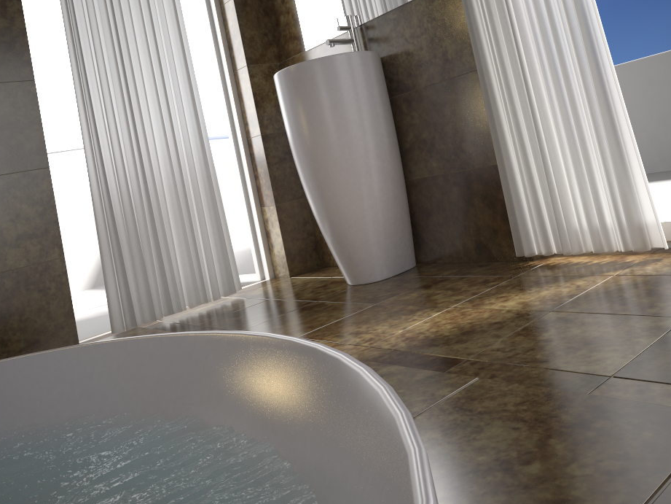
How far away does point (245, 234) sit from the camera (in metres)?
3.35

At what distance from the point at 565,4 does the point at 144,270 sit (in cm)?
191

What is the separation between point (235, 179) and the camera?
10.8 feet

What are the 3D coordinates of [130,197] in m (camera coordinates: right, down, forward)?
(-0.85, -0.23, 2.64)

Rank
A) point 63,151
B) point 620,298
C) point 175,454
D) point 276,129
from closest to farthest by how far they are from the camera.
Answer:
point 175,454 < point 620,298 < point 276,129 < point 63,151

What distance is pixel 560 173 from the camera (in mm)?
2069

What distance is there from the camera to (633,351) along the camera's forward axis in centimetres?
129

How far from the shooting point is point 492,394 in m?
0.92

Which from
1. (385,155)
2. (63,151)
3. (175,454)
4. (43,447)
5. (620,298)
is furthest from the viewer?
(63,151)

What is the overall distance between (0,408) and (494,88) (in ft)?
5.62

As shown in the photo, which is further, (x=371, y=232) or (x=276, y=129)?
(x=276, y=129)

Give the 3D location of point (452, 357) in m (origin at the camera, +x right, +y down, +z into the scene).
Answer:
(0.26, 0.23, 1.50)

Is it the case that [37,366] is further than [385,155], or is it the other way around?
[385,155]

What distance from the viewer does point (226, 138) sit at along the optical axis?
3283 millimetres

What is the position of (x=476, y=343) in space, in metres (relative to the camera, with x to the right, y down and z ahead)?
(0.33, 0.21, 1.55)

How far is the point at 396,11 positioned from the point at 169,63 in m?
1.06

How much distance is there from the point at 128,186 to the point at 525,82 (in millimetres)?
1638

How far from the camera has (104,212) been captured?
8.59ft

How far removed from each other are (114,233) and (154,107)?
0.57 meters

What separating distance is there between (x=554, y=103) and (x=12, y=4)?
6.97 ft

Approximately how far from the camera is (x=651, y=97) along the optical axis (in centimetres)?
425

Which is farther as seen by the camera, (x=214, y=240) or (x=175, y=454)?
(x=214, y=240)

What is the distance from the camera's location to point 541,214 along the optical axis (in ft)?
7.08
